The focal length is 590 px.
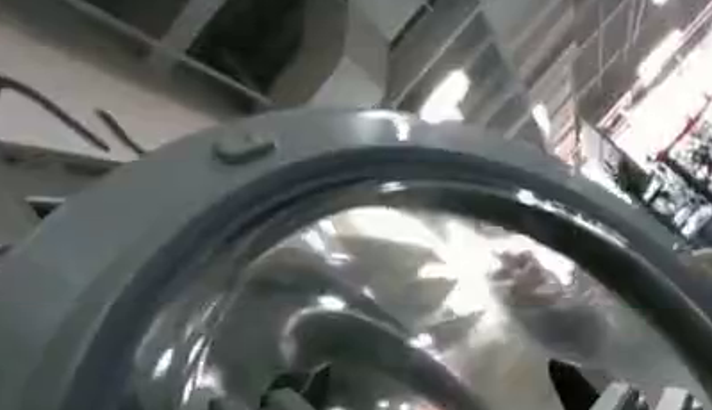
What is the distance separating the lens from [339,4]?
5.36 metres

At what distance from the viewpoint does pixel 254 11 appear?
5227mm

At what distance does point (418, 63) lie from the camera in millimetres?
6615

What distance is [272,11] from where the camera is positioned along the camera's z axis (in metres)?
5.37

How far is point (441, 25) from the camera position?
6.52 m
